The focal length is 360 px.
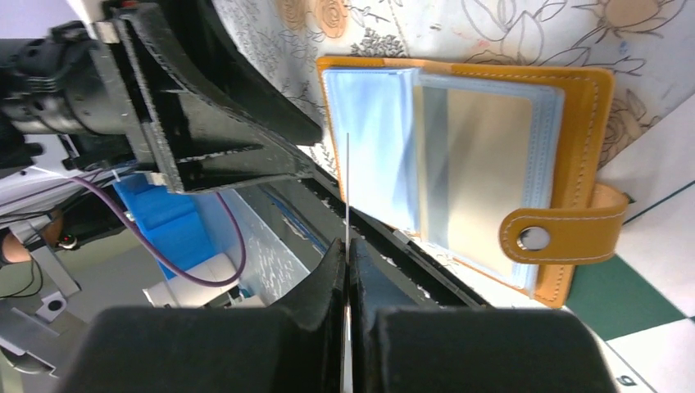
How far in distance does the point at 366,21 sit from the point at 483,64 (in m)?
0.069

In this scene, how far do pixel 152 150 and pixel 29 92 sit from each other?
0.072 metres

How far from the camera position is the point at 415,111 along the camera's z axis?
0.176 meters

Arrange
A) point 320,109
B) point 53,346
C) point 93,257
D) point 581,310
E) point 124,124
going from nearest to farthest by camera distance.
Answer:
point 581,310 < point 124,124 < point 320,109 < point 53,346 < point 93,257

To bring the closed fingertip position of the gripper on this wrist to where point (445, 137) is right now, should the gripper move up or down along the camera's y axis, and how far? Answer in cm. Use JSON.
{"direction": "up", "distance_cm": 4.9}

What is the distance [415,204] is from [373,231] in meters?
0.076

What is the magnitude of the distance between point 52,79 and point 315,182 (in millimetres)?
183

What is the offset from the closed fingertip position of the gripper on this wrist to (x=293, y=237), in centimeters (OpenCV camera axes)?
(-6.1, 2.2, 23.6)

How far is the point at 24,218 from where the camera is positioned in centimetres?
68.8

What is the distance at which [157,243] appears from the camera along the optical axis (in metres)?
0.728

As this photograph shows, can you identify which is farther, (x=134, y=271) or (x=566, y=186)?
(x=134, y=271)

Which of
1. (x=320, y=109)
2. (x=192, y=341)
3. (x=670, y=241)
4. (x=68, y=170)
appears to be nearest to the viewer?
(x=192, y=341)

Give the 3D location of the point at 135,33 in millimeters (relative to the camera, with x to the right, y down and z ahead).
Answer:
(-103, -80, 168)

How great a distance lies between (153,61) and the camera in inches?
7.04

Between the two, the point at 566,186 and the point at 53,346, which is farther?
the point at 53,346

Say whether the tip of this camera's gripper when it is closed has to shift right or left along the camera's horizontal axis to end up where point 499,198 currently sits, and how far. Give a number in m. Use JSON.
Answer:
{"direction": "right", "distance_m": 0.070}

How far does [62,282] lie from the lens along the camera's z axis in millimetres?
766

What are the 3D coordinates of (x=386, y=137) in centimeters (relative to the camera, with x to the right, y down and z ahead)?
(1.9, -3.4, 19.1)

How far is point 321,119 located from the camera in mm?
252

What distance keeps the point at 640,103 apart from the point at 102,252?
2.772 metres

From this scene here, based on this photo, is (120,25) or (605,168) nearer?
(605,168)

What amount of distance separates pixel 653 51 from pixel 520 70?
0.127 feet

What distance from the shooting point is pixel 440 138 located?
0.176 meters

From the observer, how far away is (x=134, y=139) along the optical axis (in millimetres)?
199

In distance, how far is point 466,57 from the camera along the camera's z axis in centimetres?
14.7

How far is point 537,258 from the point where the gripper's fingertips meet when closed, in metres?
0.071

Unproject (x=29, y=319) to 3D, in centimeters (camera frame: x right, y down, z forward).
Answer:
(-64.7, 24.0, 70.8)
